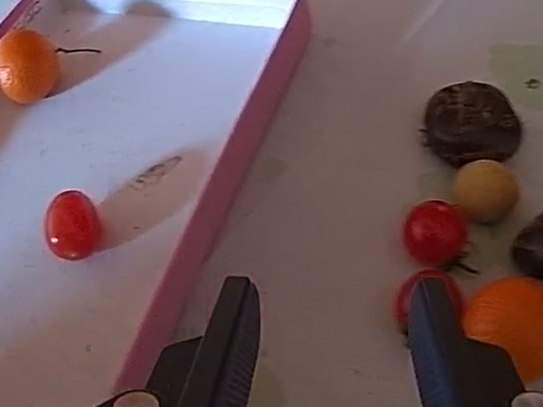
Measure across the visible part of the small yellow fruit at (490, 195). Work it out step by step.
Real span: about 2.7 cm
Edge pixels: (463, 166), (506, 213)
Apparent span = sqrt((506 - 463)^2 + (213 - 166)^2) = 64 px
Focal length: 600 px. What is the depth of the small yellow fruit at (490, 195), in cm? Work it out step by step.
Depth = focal length * real span / apparent span = 600 * 2.7 / 64 = 25.3 cm
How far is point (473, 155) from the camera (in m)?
0.25
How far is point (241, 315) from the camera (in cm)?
10.4
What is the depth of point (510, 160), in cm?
26.5
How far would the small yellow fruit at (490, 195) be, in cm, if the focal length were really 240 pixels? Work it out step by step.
Depth = focal length * real span / apparent span = 240 * 2.7 / 64 = 10.1 cm
